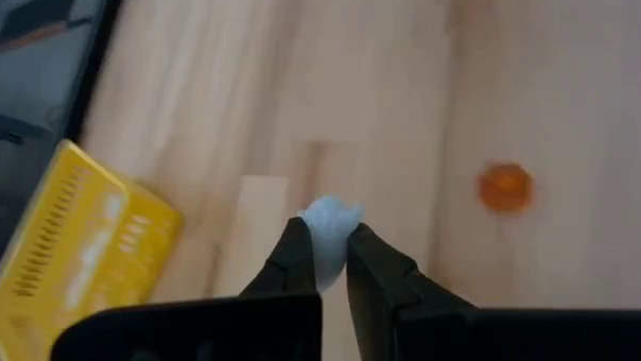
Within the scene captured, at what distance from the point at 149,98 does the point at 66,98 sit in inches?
5.30

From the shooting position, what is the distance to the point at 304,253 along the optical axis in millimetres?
81

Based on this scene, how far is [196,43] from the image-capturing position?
1.035 feet

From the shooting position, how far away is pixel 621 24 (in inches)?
6.16

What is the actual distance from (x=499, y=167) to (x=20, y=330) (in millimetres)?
348

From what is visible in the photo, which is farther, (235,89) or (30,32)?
(30,32)

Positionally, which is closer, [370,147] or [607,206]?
[607,206]

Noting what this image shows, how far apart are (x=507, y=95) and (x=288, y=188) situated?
0.441ft

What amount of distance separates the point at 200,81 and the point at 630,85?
0.937 feet

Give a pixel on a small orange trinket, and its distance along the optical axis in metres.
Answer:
(505,187), 0.157 metres

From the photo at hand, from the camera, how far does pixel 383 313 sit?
0.220ft

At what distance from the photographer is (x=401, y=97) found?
201 mm

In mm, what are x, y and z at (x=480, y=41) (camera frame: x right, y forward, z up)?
(86, 186, 75)

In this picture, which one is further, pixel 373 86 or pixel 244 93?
pixel 244 93

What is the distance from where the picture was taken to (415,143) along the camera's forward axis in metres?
0.19

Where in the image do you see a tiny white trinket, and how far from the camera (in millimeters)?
(331, 218), 102 millimeters

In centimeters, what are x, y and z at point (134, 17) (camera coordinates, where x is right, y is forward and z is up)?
(-21.3, 38.8, 18.6)

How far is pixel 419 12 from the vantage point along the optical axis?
209 mm

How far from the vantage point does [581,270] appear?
0.14 metres
